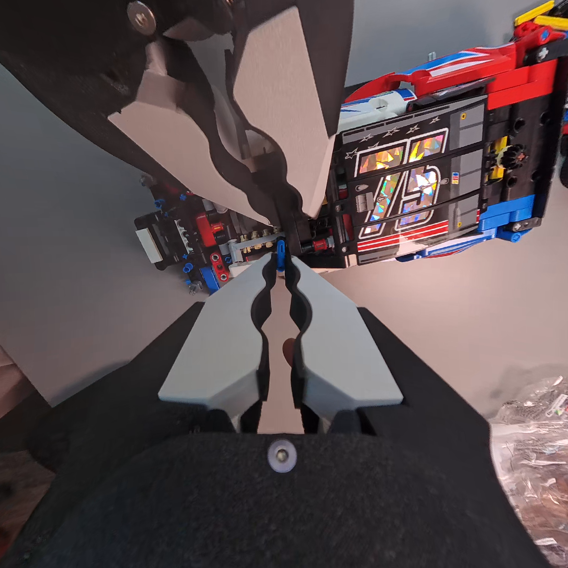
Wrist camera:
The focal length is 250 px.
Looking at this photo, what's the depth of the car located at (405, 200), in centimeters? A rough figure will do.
14
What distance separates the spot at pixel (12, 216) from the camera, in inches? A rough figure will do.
7
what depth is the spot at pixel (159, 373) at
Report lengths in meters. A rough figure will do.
0.07
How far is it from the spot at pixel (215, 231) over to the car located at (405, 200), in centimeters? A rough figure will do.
12
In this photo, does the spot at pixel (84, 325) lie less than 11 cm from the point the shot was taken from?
nope
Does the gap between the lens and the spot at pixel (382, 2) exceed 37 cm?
nope
